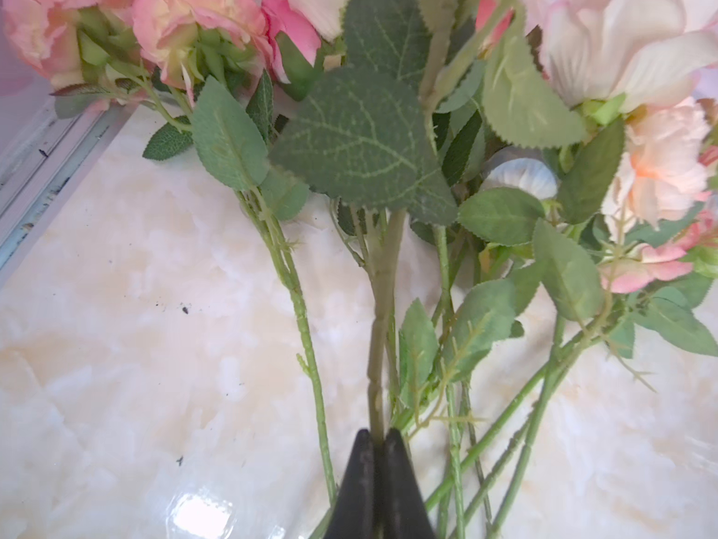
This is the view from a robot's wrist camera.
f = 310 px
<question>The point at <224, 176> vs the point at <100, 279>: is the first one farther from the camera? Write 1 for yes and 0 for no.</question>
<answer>0</answer>
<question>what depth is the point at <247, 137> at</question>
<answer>17.5 cm.</answer>
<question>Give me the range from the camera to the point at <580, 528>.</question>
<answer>21.3 cm.</answer>
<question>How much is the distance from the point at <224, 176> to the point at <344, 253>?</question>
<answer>8.7 cm.</answer>
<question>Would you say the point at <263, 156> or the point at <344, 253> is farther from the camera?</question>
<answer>The point at <344, 253>.</answer>
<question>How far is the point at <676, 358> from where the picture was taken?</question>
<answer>24.1 cm.</answer>
